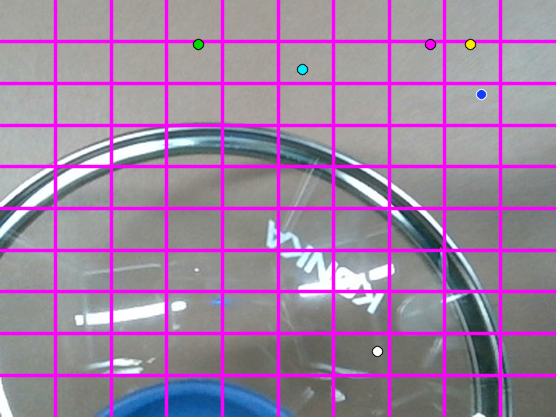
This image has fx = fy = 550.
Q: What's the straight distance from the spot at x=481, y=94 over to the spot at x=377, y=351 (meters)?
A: 0.12
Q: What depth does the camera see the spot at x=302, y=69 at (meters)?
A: 0.23
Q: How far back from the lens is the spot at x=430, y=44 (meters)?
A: 0.24
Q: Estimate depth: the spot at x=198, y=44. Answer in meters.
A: 0.23
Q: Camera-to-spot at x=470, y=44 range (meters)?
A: 0.24
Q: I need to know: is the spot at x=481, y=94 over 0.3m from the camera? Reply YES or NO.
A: NO
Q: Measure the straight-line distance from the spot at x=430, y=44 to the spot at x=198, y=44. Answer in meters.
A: 0.10
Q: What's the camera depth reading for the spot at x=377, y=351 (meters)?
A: 0.22
